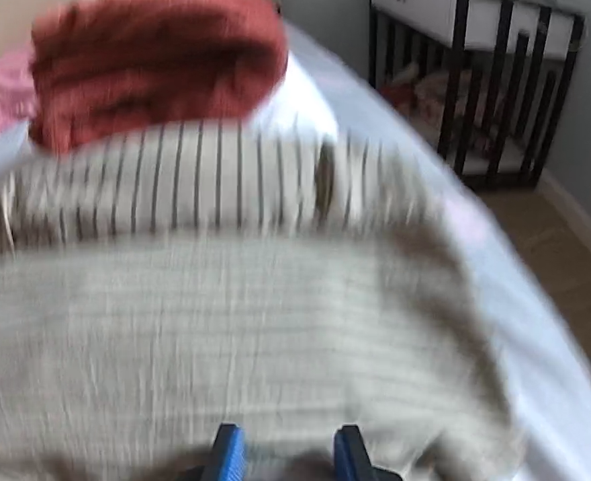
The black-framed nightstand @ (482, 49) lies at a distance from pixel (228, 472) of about 0.96 m.
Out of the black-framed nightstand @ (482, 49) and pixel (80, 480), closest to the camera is pixel (80, 480).
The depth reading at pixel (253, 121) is 0.27 m.
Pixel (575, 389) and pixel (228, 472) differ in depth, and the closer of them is pixel (228, 472).
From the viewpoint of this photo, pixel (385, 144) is 0.41 m away.
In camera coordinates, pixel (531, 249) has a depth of 0.95 m.
